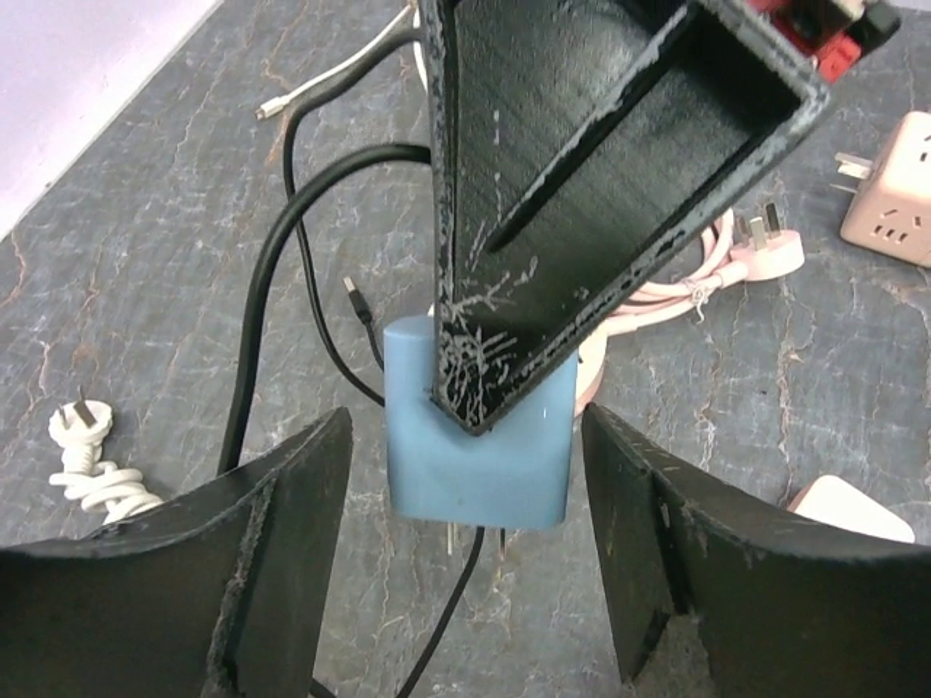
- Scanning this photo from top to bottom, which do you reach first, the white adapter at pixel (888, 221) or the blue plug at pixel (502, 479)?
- the white adapter
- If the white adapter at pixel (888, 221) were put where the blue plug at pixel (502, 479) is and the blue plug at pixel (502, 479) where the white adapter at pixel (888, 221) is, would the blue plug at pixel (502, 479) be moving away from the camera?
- yes
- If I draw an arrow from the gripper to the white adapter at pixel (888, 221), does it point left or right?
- right
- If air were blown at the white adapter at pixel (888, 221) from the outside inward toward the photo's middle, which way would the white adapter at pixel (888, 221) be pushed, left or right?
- left
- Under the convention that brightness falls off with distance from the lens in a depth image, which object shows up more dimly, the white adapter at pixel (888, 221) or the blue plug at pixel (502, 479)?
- the white adapter
